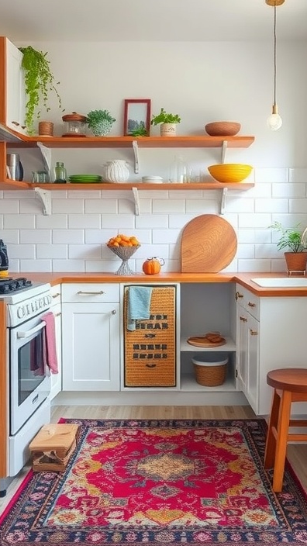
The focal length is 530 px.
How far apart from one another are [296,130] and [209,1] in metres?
1.17

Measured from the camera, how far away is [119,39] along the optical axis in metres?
3.91

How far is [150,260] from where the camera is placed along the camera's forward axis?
3.72 meters

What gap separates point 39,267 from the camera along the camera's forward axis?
4.04m

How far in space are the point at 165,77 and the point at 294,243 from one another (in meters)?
1.56

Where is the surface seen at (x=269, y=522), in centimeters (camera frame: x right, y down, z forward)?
(47, 101, 216)

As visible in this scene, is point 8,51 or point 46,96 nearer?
point 8,51

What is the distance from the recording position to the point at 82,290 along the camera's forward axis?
11.5 feet

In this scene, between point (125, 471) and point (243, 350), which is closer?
point (125, 471)

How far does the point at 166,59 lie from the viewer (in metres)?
3.95

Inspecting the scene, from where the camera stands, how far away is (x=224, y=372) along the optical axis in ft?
12.3

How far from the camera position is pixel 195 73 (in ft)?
13.0

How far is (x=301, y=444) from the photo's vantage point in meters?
3.04

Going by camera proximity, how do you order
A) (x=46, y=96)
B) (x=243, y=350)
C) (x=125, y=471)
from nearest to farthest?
(x=125, y=471)
(x=243, y=350)
(x=46, y=96)

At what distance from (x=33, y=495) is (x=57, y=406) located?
1.24 meters

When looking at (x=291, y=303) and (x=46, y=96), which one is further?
(x=46, y=96)

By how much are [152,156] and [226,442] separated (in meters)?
2.11

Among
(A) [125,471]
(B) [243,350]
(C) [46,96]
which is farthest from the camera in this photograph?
(C) [46,96]

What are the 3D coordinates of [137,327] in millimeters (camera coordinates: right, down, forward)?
(-103, 357, 3508)

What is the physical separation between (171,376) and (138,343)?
315 millimetres

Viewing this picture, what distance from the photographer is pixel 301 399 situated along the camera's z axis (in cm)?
248

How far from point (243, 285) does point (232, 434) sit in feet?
2.91

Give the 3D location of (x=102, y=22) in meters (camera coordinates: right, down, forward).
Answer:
(-0.34, -1.69, 3.60)
